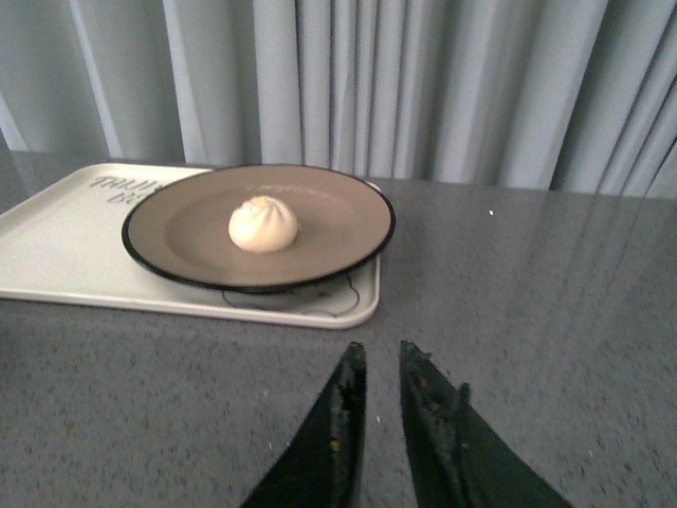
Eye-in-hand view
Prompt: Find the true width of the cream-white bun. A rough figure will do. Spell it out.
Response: Fifty-nine millimetres

